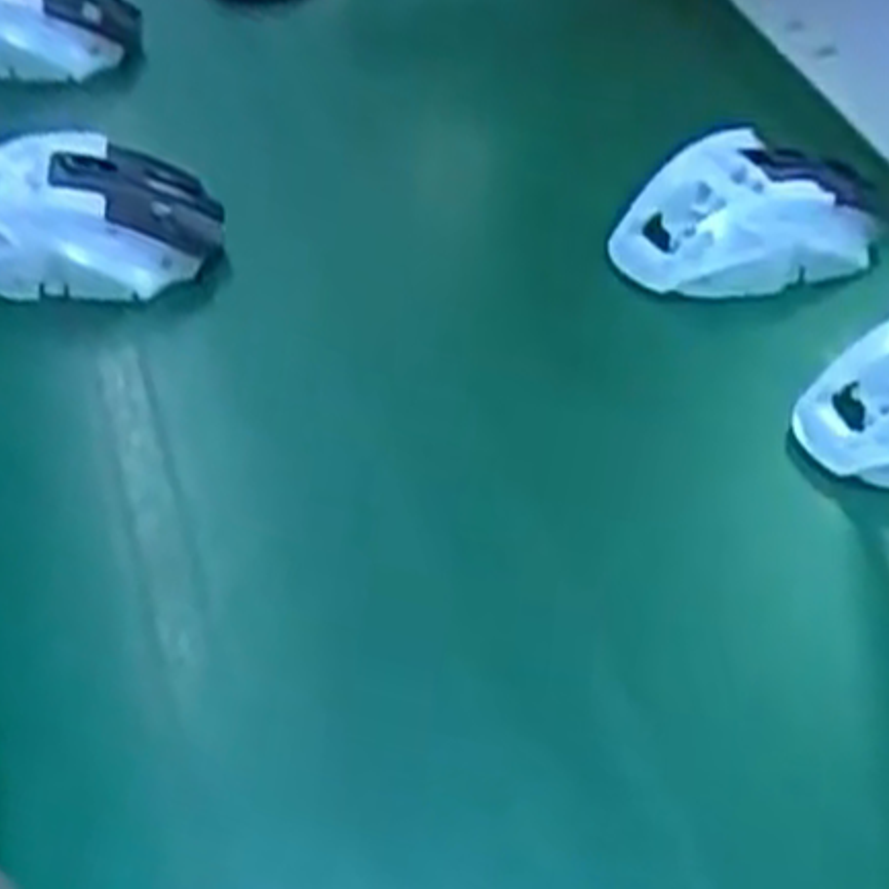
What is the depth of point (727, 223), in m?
0.615
